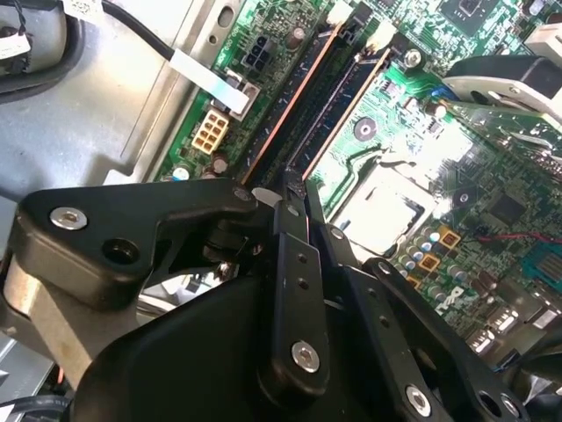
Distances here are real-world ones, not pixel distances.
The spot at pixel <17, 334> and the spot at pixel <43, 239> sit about 2.9 cm from each other.
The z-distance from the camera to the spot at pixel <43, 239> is 6.3 cm.
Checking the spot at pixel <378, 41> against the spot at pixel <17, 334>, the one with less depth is the spot at pixel <17, 334>.
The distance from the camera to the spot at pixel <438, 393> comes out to 8.5 cm.
